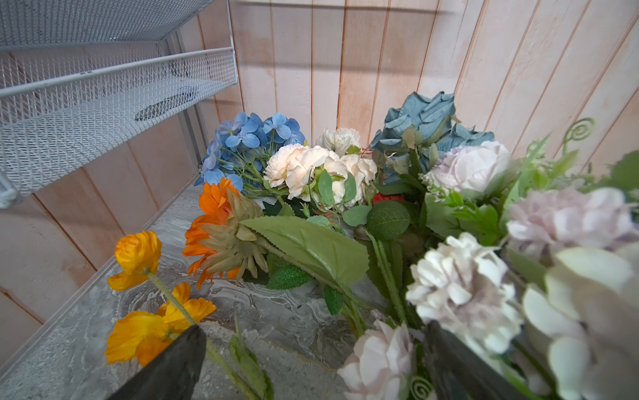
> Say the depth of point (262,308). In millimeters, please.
218 millimeters
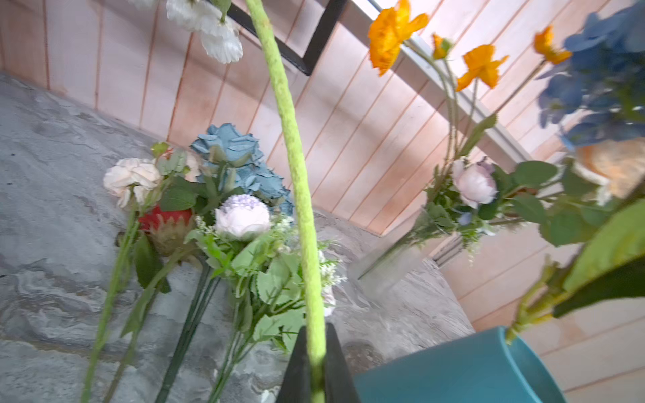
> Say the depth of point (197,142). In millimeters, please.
308 millimeters
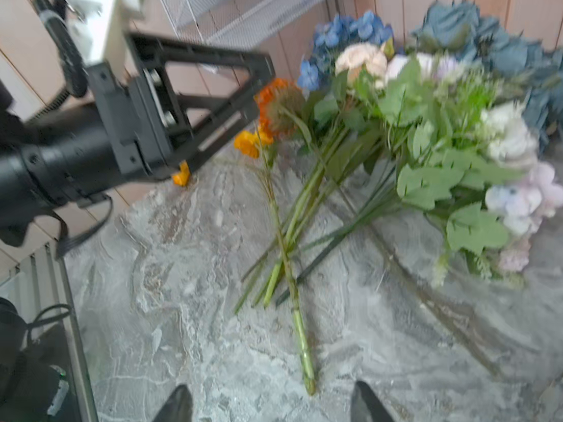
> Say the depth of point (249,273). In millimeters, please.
417 millimeters
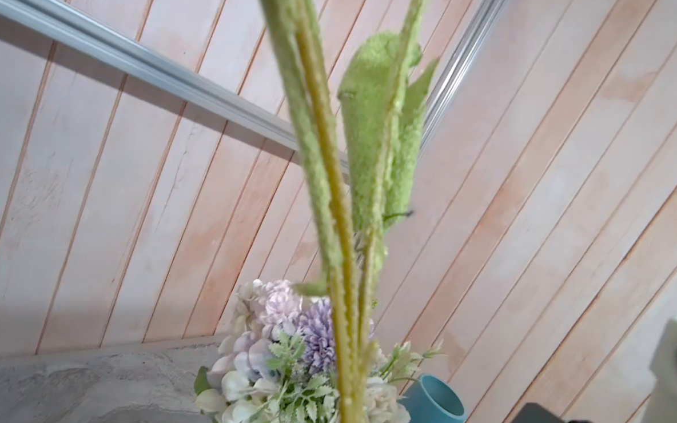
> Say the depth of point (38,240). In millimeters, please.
465 millimeters
